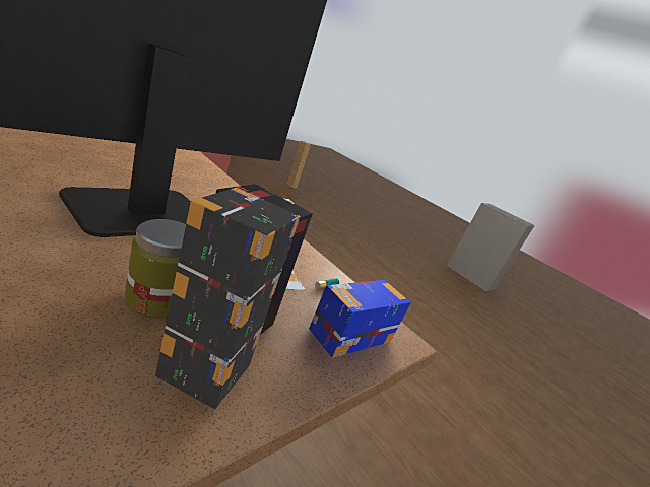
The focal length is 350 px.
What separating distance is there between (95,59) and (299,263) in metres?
0.44

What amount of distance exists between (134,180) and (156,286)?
277 millimetres

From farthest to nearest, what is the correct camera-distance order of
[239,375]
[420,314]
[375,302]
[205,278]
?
[420,314] > [375,302] > [239,375] > [205,278]

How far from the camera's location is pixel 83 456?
27.0 centimetres

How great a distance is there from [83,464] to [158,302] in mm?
173

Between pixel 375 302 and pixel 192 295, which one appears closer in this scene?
pixel 192 295

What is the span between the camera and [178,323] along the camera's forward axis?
12.63 inches

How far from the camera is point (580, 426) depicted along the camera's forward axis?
1.58m

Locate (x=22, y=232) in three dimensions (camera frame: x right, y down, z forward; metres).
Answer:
(-0.414, -0.015, 0.478)

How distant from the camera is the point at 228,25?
1.902 feet

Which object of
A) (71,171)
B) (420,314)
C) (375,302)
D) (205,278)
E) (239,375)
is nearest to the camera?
(205,278)

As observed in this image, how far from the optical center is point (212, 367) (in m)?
0.33

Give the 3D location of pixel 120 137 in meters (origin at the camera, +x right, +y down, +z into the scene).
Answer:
(-0.323, -0.168, 0.551)

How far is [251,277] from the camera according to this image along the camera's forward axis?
0.28 m

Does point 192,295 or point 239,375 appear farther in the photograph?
point 239,375

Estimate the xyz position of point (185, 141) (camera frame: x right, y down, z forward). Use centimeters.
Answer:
(-25.1, -18.4, 62.9)

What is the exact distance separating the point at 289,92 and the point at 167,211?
0.35 m

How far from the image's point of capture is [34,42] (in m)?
0.43

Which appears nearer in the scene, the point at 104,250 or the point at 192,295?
the point at 192,295

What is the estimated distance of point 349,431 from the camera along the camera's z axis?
113.7 centimetres

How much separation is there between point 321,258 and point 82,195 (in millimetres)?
445

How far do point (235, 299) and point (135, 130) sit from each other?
42.0 centimetres

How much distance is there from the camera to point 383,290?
0.52 metres
